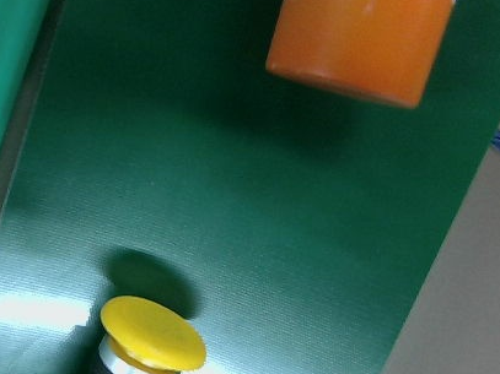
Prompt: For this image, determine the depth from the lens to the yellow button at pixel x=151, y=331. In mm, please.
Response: About 188 millimetres.

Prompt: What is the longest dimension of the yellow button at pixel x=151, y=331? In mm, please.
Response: About 38 millimetres.

